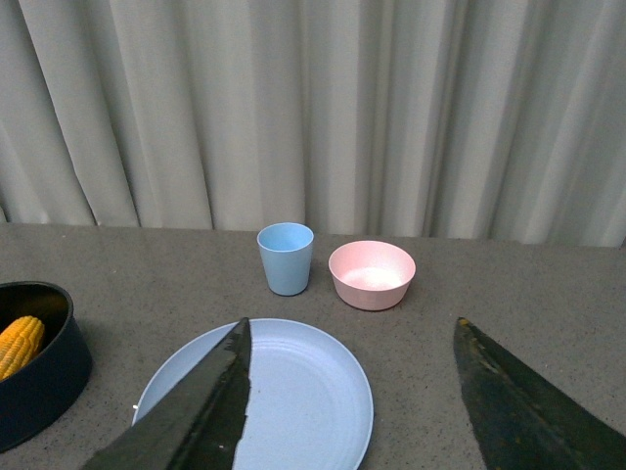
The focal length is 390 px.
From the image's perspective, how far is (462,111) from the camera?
0.62m

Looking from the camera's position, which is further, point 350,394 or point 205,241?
point 205,241

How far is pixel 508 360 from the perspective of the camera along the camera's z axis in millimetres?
81

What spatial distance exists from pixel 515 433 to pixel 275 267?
46.1 cm

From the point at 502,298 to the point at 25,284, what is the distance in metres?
0.61

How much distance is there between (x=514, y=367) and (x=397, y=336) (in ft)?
1.38

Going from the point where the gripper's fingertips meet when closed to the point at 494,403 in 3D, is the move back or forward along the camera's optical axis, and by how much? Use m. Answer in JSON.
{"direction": "back", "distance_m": 0.020}

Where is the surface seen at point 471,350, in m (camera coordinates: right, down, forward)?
(0.036, 0.025, 0.088)

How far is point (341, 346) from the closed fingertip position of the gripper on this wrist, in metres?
0.34

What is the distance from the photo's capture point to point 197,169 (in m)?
0.67

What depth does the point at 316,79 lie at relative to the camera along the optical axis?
602mm

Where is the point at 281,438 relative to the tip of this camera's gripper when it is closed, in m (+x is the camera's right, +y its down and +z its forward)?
(-0.038, 0.164, 0.264)

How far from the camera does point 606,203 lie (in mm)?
643

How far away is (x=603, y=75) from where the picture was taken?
55.4 cm

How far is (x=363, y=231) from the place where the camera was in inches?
28.54

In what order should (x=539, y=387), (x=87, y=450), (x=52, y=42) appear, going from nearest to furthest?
1. (x=539, y=387)
2. (x=87, y=450)
3. (x=52, y=42)

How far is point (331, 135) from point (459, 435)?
45.6cm

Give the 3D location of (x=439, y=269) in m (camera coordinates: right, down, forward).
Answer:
(0.198, 0.047, 0.610)

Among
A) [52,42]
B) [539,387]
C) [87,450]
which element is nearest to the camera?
[539,387]

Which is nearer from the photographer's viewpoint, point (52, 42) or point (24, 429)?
point (24, 429)

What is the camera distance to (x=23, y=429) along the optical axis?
0.36m

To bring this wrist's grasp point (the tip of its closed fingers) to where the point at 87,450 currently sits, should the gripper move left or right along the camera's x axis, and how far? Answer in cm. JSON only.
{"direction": "left", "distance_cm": 22.1}

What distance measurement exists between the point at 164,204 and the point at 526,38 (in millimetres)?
630

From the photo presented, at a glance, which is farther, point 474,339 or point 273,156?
point 273,156

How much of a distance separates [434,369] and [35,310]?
475 mm

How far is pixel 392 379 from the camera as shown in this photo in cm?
42.5

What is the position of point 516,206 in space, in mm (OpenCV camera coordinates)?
(359, -59, 683)
